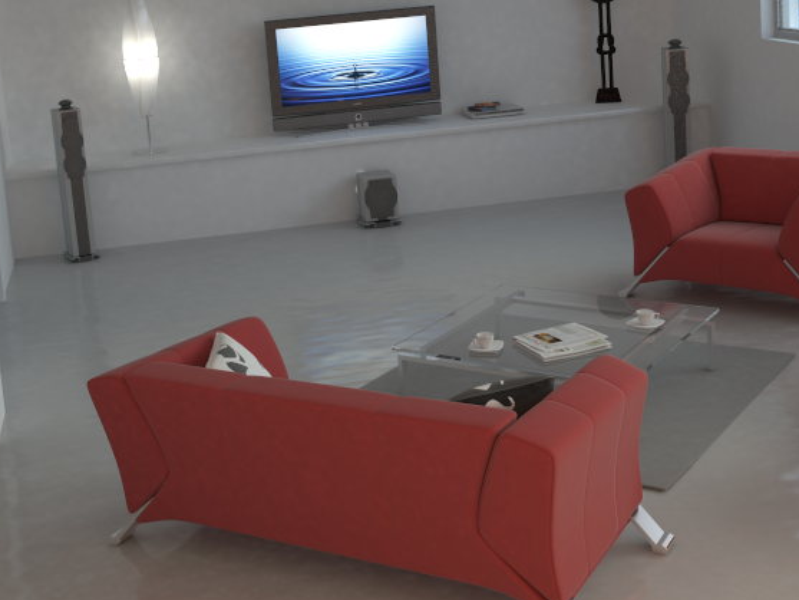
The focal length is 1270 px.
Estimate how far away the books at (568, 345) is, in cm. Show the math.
Edges: (513, 337), (611, 347)
Real size ≈ 44.6 cm
Apparent size = √((611 − 513)² + (347 − 337)²) = 99 px
Distance = focal length × real size / apparent size = 1270 × 44.6 / 99 = 572.1 cm
